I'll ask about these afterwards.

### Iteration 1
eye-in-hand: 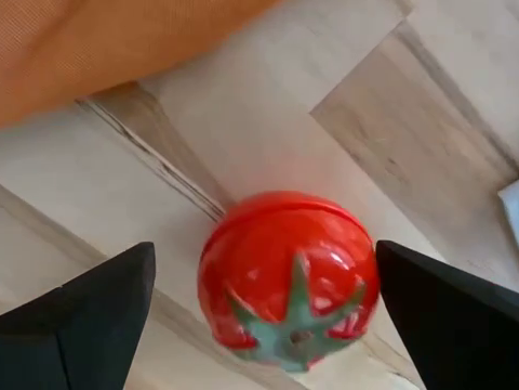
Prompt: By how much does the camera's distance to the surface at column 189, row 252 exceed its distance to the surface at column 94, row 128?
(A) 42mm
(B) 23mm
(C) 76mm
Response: B


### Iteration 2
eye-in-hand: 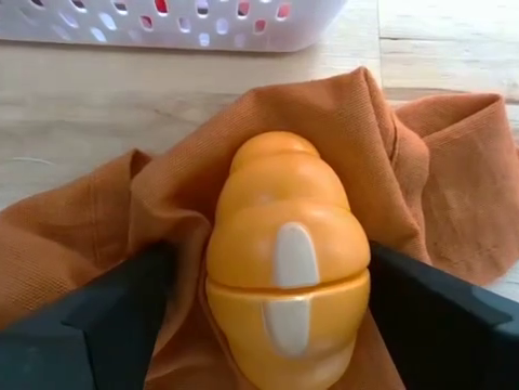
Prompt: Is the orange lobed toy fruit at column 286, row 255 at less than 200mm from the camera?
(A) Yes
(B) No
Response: A

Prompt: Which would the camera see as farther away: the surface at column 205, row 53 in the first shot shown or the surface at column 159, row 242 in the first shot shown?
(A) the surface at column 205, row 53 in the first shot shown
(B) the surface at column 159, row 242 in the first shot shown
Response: B


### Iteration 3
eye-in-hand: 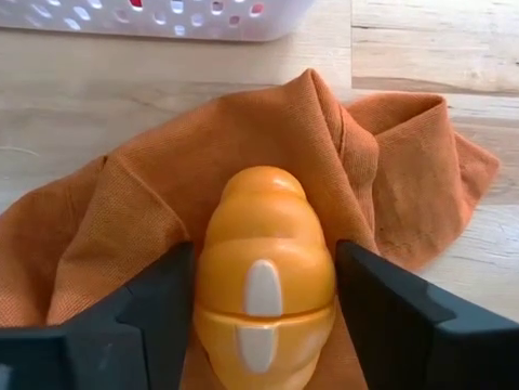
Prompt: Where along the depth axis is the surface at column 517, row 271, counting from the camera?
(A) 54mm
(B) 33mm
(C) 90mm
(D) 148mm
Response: D

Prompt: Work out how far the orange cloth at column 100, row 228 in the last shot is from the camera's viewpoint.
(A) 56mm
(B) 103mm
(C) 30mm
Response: B

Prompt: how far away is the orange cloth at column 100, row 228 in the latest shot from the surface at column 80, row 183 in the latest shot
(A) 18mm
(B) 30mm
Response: A


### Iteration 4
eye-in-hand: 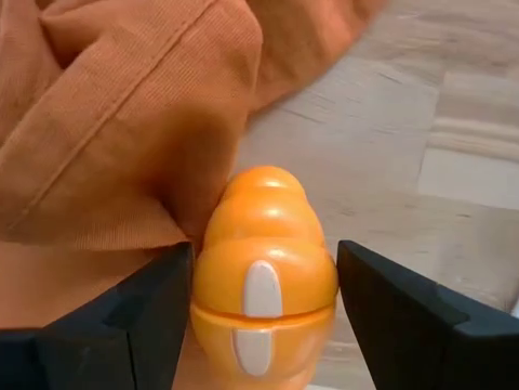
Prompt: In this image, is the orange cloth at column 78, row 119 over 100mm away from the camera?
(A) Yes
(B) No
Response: B

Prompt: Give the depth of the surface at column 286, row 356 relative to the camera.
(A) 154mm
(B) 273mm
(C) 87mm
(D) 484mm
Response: C

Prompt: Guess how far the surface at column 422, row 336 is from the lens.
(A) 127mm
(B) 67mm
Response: B

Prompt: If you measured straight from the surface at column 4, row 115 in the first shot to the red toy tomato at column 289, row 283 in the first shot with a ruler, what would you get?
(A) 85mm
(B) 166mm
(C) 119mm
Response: A


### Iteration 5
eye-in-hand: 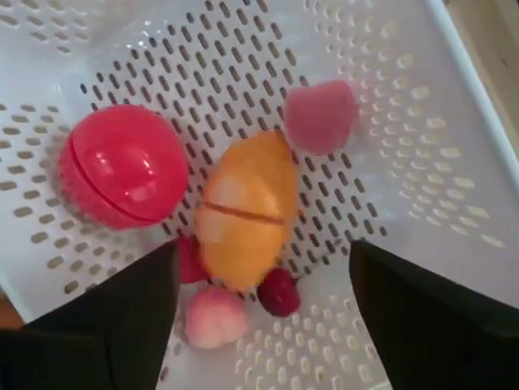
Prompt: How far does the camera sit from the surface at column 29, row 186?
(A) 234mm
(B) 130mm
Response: B

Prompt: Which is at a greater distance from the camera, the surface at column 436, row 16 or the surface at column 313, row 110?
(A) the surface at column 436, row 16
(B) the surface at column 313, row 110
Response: B


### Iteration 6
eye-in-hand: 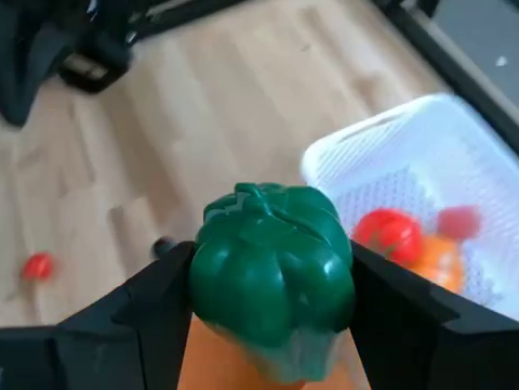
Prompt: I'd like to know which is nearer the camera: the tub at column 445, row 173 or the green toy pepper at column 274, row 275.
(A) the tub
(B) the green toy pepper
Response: B

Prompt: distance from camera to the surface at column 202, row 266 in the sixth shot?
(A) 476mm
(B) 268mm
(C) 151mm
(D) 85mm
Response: D

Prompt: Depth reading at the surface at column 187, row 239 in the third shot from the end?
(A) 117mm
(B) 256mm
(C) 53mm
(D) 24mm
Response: A

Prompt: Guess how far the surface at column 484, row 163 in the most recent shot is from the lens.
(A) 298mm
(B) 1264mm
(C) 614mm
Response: A

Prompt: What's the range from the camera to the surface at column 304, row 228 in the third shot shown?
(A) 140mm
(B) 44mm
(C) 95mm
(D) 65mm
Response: C

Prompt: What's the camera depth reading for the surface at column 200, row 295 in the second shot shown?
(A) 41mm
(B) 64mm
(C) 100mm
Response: C

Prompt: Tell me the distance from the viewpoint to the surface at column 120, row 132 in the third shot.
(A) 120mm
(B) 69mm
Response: A

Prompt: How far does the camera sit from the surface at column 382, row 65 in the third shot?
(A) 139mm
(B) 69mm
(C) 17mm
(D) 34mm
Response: A

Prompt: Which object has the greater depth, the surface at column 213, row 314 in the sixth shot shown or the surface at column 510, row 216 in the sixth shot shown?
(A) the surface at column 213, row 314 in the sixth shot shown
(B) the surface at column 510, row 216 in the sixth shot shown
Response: B

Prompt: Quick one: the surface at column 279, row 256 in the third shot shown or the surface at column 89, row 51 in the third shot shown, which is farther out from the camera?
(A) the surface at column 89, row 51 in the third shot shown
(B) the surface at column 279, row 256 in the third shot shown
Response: A

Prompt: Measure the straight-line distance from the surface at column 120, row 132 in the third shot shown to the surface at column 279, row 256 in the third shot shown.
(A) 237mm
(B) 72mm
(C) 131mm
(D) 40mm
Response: B

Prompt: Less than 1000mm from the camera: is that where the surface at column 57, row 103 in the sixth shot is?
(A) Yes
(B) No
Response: A

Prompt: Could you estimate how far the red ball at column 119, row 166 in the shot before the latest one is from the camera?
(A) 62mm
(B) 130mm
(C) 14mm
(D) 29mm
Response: B

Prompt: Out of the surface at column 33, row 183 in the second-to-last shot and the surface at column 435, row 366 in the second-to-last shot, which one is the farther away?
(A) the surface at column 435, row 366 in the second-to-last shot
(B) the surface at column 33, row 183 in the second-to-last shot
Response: B

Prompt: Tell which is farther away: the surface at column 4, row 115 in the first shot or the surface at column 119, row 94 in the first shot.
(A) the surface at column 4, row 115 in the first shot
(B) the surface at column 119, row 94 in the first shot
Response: B

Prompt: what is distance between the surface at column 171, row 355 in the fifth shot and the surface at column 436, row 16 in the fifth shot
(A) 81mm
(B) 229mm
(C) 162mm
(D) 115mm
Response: C

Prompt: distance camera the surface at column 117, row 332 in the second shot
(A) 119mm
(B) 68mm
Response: B

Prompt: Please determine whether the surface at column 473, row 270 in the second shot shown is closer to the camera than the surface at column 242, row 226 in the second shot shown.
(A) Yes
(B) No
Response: B

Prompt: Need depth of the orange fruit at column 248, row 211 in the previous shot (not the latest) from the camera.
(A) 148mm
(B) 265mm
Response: A

